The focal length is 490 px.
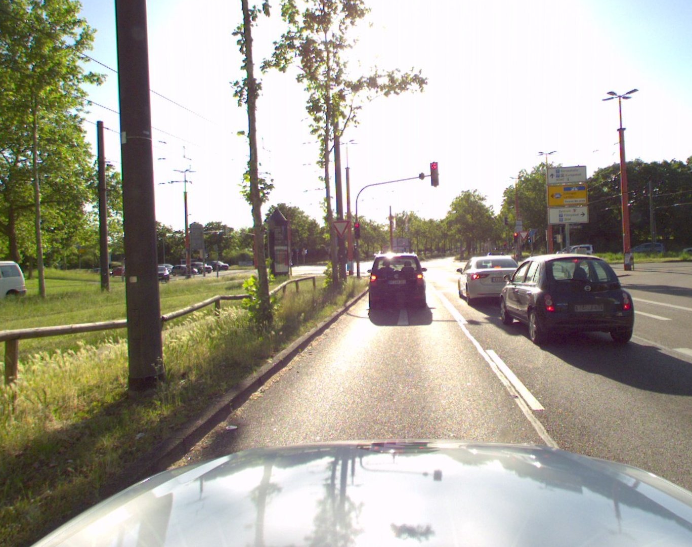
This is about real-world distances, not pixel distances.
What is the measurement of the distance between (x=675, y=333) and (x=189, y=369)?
8.17 meters

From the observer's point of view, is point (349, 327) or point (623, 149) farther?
point (623, 149)

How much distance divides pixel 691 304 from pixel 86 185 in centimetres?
3585

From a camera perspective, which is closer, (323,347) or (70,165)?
(323,347)

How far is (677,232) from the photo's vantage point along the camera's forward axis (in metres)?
67.1

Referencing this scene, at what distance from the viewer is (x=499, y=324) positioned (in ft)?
34.5

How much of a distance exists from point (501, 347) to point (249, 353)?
394 centimetres

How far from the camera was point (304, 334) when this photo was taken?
9145 mm

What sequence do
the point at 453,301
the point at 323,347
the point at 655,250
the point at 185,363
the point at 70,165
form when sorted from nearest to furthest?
1. the point at 185,363
2. the point at 323,347
3. the point at 453,301
4. the point at 70,165
5. the point at 655,250

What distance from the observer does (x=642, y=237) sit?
70988 mm

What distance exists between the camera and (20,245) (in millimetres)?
41356

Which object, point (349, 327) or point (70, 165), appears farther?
point (70, 165)

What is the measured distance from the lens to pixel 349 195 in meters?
46.4

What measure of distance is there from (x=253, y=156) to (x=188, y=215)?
5256 centimetres

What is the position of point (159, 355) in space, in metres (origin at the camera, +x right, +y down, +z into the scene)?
(-1.93, 0.84, 5.38)

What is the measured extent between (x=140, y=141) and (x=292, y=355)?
370 centimetres

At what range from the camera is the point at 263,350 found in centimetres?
750

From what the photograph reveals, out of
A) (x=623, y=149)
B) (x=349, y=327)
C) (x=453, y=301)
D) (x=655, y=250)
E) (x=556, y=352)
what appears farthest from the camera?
(x=655, y=250)

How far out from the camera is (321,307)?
40.4 feet

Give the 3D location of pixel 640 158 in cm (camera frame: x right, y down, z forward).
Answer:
(4567, -1757, 7138)

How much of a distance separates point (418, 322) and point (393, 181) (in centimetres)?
1364

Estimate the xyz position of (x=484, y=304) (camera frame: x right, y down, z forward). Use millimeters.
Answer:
(4211, 922, 14469)

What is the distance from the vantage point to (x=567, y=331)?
26.0ft
